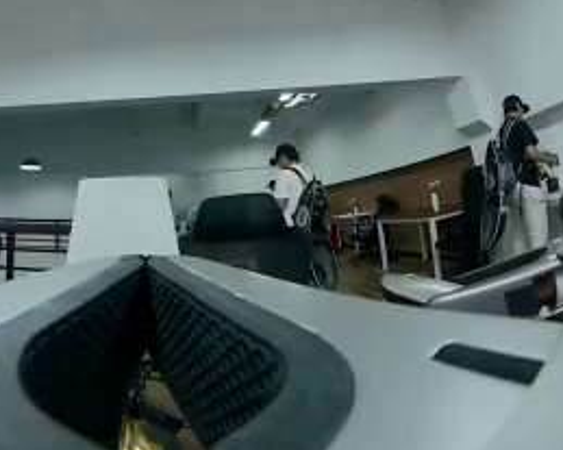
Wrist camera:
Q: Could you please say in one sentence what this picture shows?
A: Two people wearing backpacks and dark headgear are in an indoor workspace, seen past pale grey equipment with black textured pads in the foreground.
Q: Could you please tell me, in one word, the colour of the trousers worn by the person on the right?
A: White
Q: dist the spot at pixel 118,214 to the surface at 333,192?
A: Around 6.85 m.
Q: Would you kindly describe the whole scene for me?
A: The view looks across a large room with pale walls, ceiling lights and a brown panelled section of wall at the back. Two people with backpacks stand beyond a dark chair back and some pale grey equipment, with tables behind them. A pale grey device with black textured pads fills the foreground.
